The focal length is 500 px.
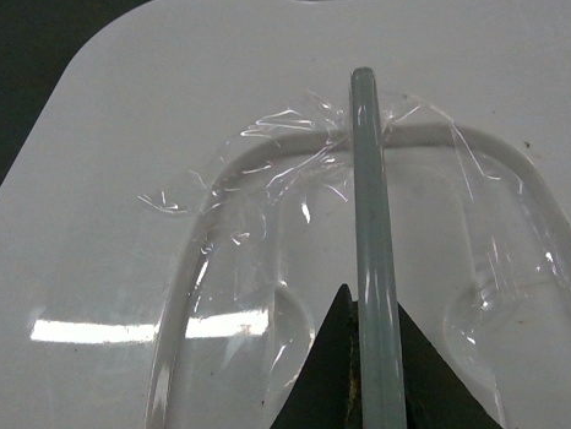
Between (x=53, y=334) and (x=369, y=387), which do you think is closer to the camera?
(x=369, y=387)

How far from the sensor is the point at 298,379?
0.071 meters

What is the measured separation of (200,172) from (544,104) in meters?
0.105

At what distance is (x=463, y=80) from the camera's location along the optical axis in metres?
0.153

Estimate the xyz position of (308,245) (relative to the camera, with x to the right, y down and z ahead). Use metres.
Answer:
(0.006, 0.008, 0.129)

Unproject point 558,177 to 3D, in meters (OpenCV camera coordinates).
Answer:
(0.073, -0.010, 0.127)

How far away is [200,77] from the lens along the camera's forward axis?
177 millimetres

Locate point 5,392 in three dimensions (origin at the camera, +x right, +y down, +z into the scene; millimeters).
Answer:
(-65, 41, 121)

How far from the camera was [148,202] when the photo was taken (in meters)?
0.148

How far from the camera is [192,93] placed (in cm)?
17.3

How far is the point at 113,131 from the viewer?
17.0 centimetres

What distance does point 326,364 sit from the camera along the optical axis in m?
0.072

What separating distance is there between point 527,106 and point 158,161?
0.114 metres

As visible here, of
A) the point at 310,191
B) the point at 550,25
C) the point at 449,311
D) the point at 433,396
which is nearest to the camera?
the point at 433,396

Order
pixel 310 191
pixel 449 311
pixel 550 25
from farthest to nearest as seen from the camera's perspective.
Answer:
pixel 550 25, pixel 310 191, pixel 449 311

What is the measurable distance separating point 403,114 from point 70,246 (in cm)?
10.4

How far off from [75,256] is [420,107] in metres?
0.109

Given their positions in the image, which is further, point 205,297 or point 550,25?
point 550,25

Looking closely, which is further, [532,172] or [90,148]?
[90,148]

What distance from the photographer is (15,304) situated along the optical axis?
0.136 meters

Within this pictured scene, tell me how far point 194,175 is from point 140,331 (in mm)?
49

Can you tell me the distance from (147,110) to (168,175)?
0.034 meters

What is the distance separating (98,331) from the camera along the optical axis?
0.411 feet
